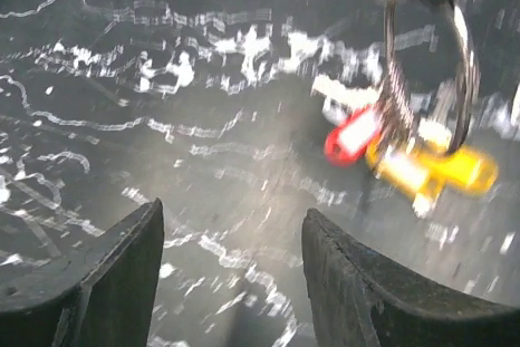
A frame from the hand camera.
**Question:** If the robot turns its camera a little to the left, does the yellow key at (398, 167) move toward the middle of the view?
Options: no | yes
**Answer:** no

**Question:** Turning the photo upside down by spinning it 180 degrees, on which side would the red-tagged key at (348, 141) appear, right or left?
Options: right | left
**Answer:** left

